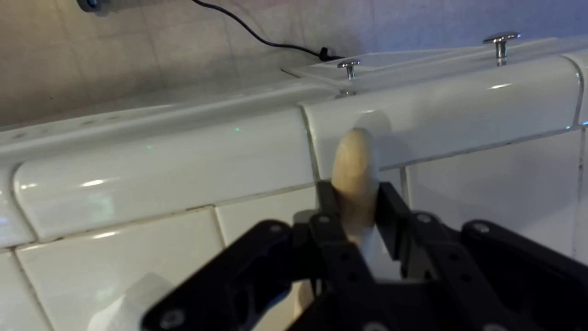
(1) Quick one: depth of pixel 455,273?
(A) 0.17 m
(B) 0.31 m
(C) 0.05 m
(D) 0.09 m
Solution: D
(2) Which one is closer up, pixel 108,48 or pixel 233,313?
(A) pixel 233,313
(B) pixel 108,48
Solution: A
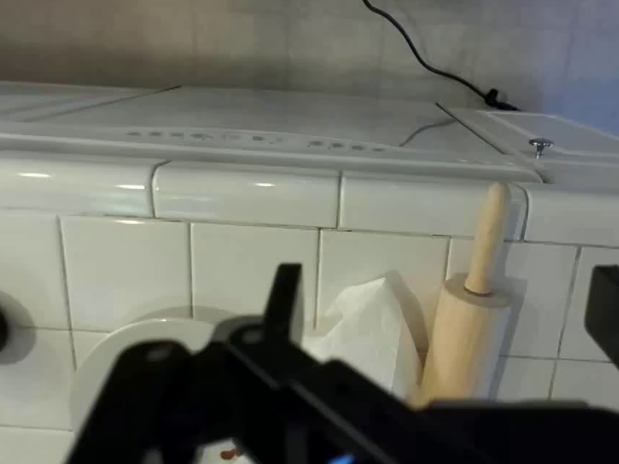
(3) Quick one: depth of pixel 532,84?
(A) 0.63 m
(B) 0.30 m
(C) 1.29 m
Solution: C
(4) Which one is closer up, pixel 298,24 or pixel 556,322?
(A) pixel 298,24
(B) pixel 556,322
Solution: B
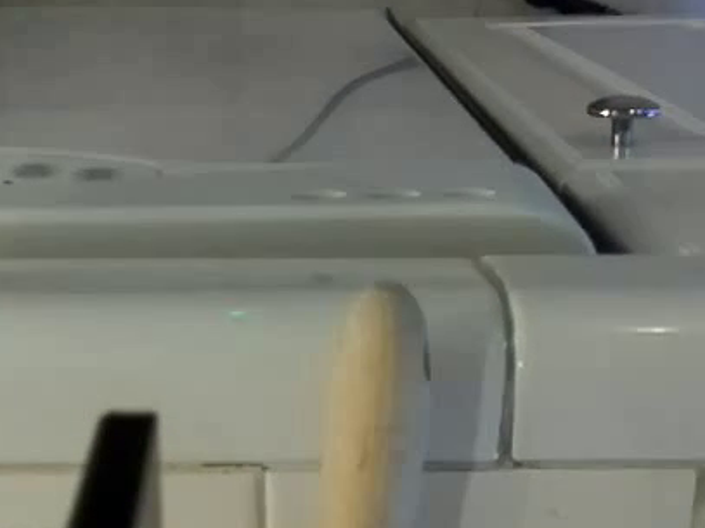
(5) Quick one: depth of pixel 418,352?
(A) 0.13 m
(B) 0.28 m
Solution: B
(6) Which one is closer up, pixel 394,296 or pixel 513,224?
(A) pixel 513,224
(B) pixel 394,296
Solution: B
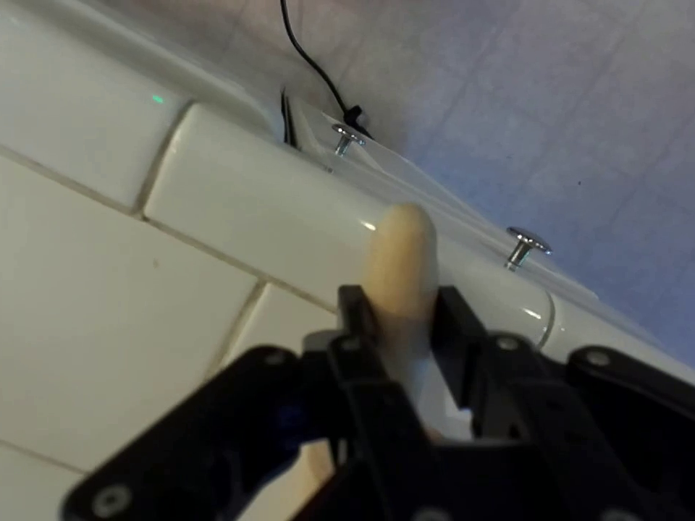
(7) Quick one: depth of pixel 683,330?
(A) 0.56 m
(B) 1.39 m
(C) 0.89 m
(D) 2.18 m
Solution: B
